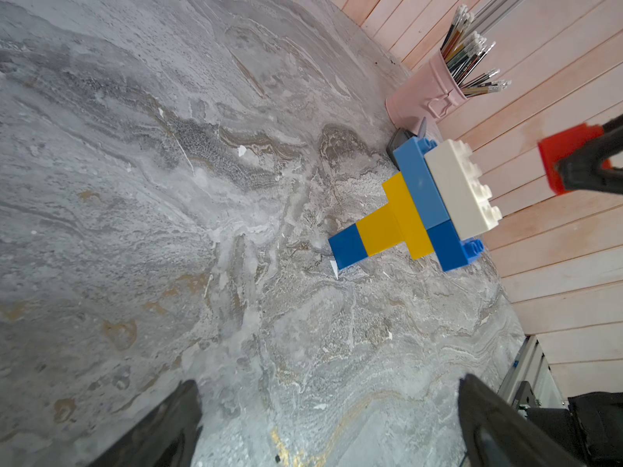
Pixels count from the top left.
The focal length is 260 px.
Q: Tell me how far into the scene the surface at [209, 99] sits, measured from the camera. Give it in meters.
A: 0.234 meters
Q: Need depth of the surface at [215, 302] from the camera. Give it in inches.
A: 6.9 inches
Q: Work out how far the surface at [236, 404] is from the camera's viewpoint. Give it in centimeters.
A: 16.0 centimeters
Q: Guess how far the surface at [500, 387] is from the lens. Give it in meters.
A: 0.384 meters
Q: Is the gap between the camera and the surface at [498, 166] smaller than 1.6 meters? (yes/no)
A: yes
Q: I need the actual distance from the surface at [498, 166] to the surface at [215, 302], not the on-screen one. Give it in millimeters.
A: 725 millimeters
